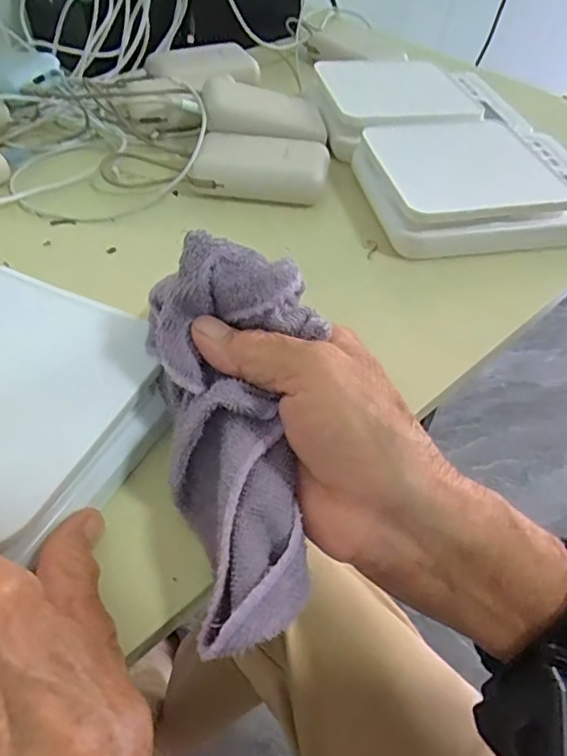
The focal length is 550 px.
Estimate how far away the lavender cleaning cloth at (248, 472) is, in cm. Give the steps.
Edges: (238, 243), (211, 660)
True span ≈ 17.3 cm
Apparent span = sqrt((238 - 211)^2 + (660 - 243)^2) = 418 px
Depth = focal length * true span / apparent span = 550 * 17.3 / 418 = 22.8 cm
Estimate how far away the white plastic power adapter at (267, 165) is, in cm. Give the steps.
Edges: (193, 162), (327, 174)
True span ≈ 10.4 cm
Apparent span = sqrt((327 - 193)^2 + (174 - 162)^2) = 135 px
Depth = focal length * true span / apparent span = 550 * 10.4 / 135 = 42.4 cm
